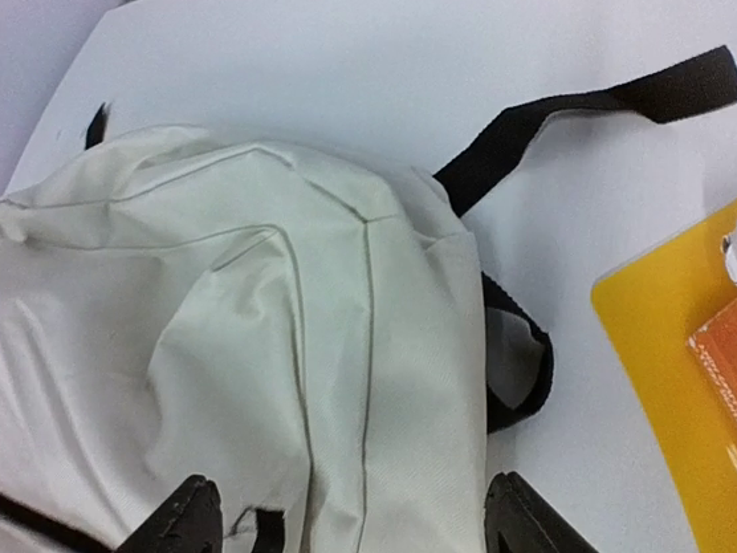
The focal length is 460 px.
From where the camera stands, is the spot at pixel (86, 78) or the spot at pixel (497, 171) closer? spot at pixel (497, 171)
From where the camera stands, is the spot at pixel (508, 98) or the spot at pixel (636, 387) closer? spot at pixel (636, 387)
Find the depth of the spot at pixel (244, 256). (Unit: inches) Leave out the unit. 7.0
what depth is the spot at pixel (640, 228) at
(Unit: inches) Leave out the unit. 6.7
Give me the range from the camera to the spot at pixel (670, 125). (Unit: inches) Leave out the unit. 7.0
Please give distance of the spot at pixel (86, 78) from the spot at pixel (670, 125). (Unit: inches) Leave out the unit. 21.4
